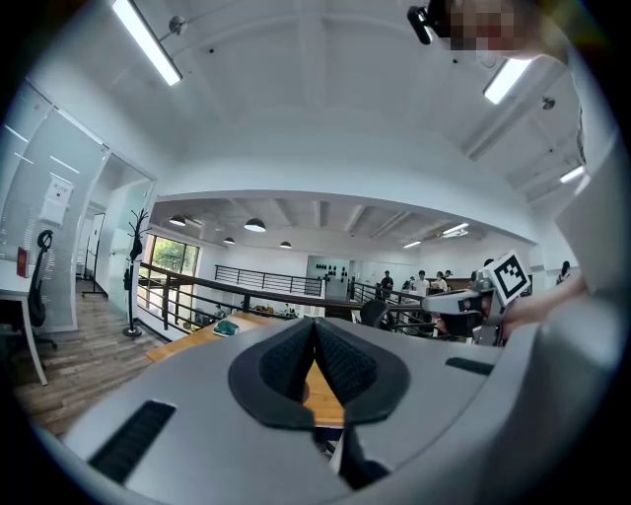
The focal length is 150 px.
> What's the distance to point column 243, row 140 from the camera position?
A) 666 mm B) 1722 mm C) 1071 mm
B) 1722 mm
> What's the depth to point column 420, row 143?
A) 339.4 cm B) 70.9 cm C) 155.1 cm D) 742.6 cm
C) 155.1 cm
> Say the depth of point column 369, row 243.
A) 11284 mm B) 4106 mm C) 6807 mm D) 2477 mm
C) 6807 mm
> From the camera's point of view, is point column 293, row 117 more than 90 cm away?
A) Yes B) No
A) Yes
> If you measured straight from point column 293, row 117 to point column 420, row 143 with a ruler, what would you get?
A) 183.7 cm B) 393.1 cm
A) 183.7 cm
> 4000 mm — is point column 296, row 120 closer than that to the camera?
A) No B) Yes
B) Yes
